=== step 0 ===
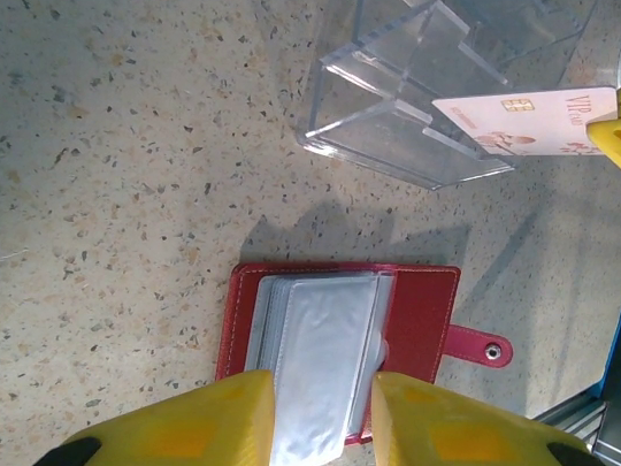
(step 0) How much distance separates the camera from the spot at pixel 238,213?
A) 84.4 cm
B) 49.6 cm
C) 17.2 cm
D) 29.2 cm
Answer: C
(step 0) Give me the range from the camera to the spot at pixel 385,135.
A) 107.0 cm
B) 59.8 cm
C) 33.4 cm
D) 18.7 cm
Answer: D
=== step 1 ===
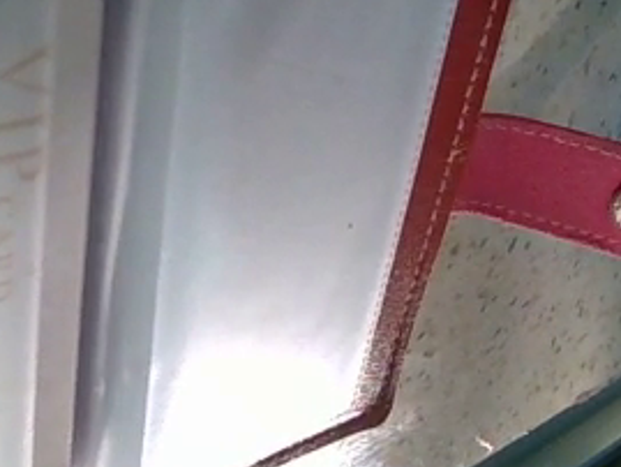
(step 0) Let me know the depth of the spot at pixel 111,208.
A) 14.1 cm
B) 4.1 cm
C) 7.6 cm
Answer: A
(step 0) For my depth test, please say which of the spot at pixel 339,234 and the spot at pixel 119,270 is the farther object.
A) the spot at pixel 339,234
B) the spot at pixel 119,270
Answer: A
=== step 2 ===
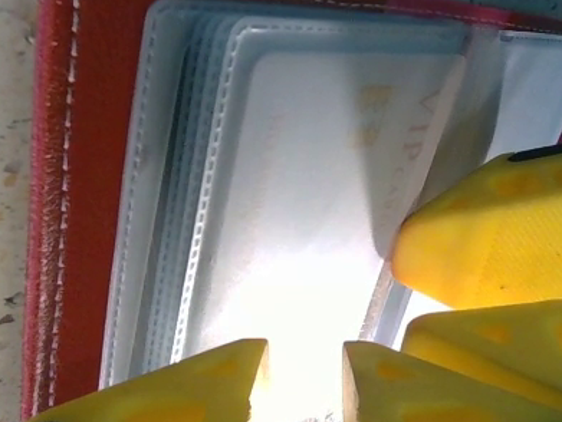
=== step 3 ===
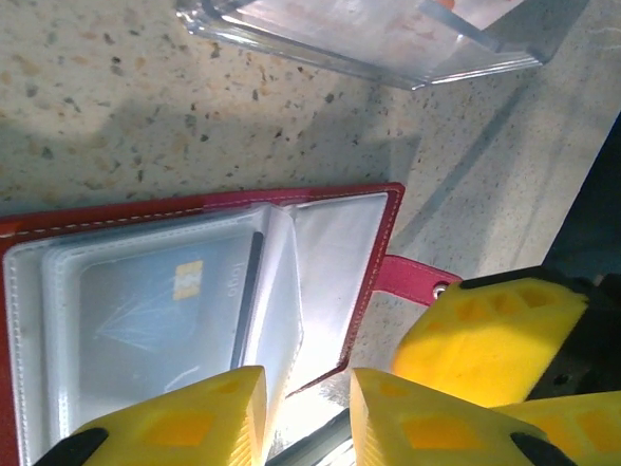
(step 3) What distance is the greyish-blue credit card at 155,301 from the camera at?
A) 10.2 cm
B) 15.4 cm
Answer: A
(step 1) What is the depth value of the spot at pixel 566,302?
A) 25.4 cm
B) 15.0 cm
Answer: A
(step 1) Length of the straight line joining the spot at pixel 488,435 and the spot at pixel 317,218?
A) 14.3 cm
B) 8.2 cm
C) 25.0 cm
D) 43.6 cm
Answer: A
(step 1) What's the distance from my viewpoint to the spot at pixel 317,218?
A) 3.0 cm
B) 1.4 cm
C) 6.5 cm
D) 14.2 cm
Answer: D
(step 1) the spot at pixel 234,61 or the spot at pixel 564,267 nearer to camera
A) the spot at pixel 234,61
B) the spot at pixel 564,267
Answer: A
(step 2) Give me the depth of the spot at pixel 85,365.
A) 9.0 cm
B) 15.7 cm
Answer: A
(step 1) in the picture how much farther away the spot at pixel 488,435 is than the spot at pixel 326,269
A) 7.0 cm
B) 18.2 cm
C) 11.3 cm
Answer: C
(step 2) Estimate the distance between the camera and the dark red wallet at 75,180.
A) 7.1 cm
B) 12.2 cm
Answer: A
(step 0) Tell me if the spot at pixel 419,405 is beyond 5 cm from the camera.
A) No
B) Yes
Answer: B
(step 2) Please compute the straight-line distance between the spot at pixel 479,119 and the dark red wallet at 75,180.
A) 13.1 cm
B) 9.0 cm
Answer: B
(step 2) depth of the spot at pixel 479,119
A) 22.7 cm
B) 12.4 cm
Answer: B
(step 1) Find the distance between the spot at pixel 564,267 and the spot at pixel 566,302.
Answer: 1.6 cm
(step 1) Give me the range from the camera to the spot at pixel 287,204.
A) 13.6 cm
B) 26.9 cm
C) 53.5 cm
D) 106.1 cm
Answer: A
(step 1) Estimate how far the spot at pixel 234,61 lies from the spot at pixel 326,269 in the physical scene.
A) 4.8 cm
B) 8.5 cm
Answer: A
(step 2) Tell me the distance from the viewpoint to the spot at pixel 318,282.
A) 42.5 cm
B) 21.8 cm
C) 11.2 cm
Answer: C
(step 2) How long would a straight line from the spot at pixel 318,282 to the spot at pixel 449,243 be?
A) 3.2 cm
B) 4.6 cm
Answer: A
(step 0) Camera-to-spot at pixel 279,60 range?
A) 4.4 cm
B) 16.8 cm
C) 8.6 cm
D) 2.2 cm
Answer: B
